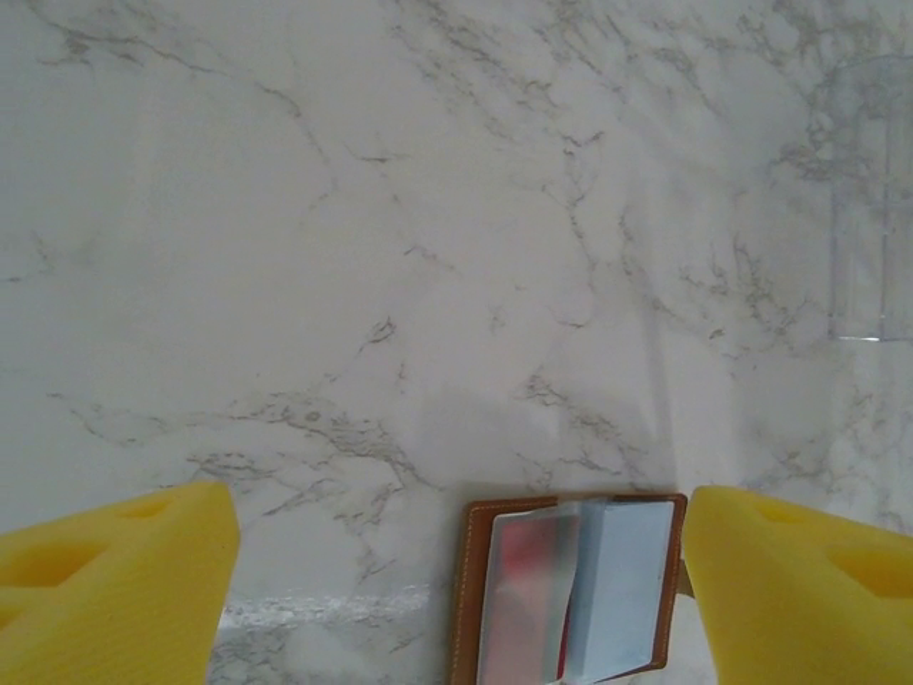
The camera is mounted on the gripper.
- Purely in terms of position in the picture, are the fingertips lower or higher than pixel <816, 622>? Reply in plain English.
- The fingertips are higher in the picture.
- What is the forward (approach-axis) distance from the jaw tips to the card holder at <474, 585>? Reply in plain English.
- The approach depth from the fingertips to the card holder at <474, 585> is about 9.9 cm.
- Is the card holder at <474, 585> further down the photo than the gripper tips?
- Yes.
